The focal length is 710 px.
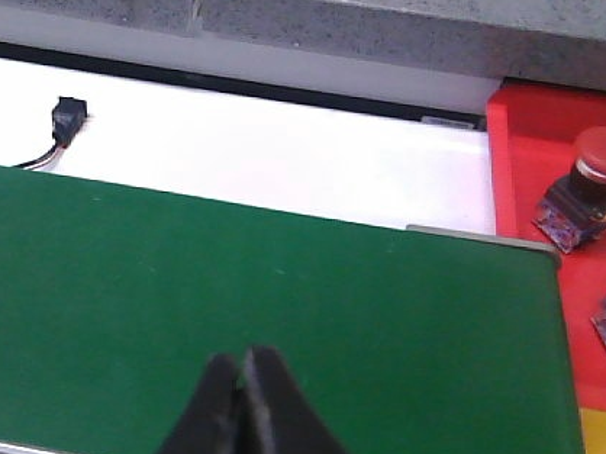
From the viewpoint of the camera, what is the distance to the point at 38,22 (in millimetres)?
521

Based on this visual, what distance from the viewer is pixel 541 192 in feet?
1.660

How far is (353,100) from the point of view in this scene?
547 millimetres

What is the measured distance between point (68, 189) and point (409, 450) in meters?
0.211

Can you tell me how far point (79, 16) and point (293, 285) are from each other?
0.937 ft

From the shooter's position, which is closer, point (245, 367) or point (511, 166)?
point (245, 367)

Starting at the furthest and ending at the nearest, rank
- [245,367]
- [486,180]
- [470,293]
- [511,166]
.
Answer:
[486,180], [511,166], [470,293], [245,367]

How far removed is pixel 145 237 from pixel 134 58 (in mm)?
237

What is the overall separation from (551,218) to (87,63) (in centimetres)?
35.5

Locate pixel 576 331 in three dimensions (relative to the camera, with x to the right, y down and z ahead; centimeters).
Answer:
(15.5, 5.9, 43.0)

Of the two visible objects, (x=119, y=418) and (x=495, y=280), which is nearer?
(x=119, y=418)

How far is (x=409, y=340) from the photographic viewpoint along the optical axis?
0.334m

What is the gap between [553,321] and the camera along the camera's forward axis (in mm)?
350

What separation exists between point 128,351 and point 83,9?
11.38 inches

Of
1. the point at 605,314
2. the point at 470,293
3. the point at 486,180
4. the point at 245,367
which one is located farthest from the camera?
the point at 486,180

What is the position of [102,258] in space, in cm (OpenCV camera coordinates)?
(-9.8, 1.6, 34.2)

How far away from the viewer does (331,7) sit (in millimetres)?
471

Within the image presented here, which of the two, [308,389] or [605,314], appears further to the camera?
[605,314]

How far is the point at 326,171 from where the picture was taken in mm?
500

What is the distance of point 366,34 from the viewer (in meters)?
0.484

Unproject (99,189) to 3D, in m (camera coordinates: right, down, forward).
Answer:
(-0.108, -0.020, 0.369)

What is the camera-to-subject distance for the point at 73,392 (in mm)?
297

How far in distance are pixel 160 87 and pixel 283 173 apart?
129 millimetres
